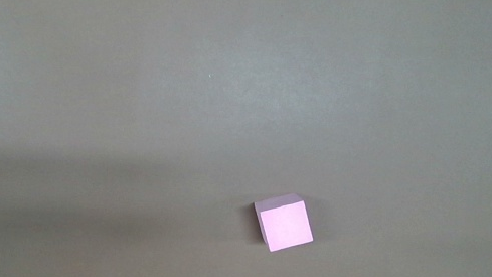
| object width the loose pink cube | 6.7 centimetres. |
